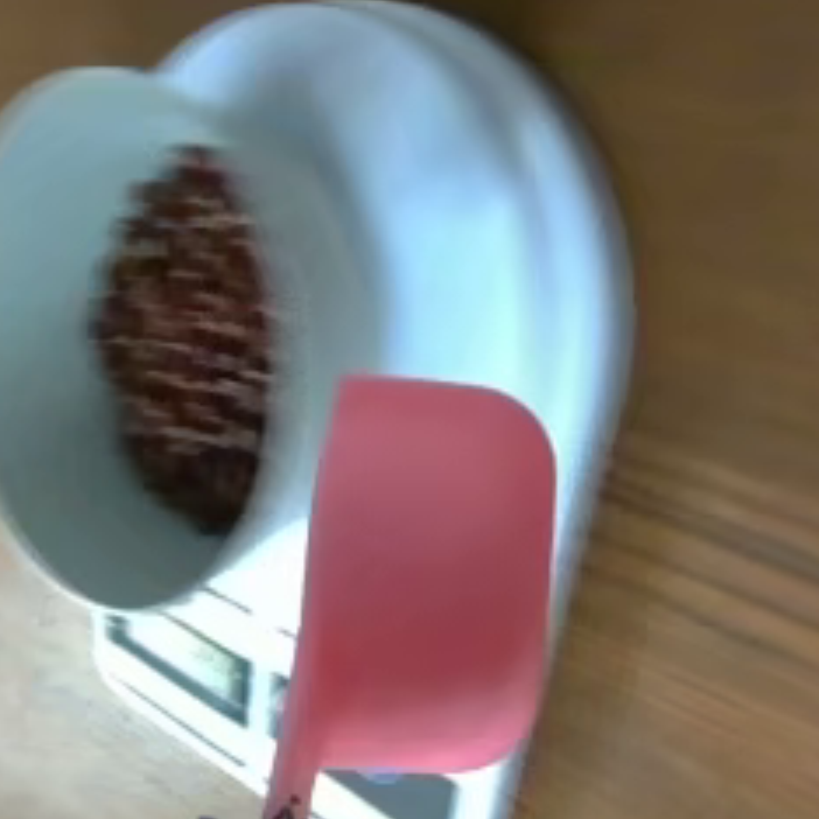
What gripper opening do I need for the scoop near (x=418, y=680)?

2.5cm

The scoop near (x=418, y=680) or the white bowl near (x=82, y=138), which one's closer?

the scoop

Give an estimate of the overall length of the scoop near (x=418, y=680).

4.2cm

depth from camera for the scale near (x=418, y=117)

24.2cm

